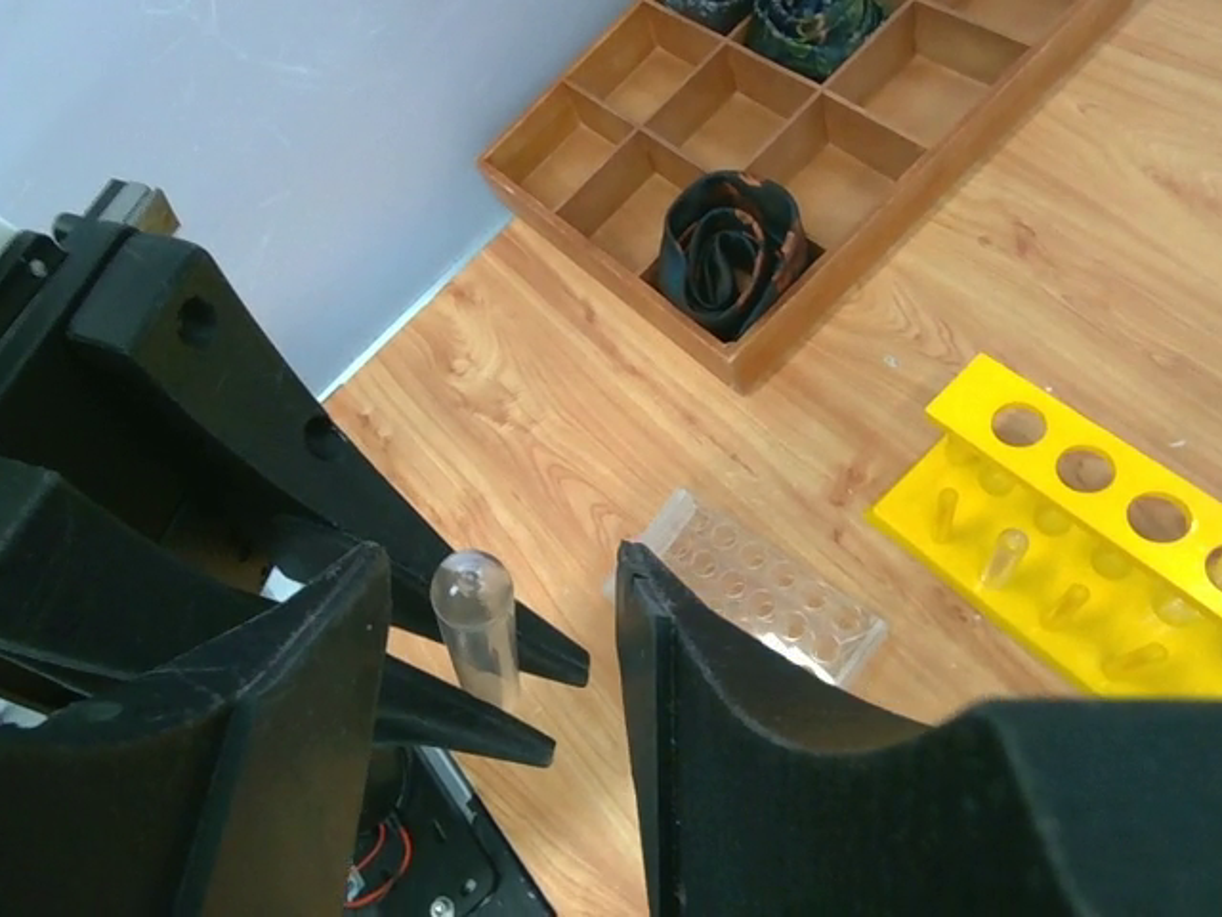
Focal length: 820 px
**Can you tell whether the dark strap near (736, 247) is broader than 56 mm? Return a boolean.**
True

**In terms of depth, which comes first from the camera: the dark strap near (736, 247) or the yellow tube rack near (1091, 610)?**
Measured from the camera, the closer of the dark strap near (736, 247) and the yellow tube rack near (1091, 610) is the yellow tube rack.

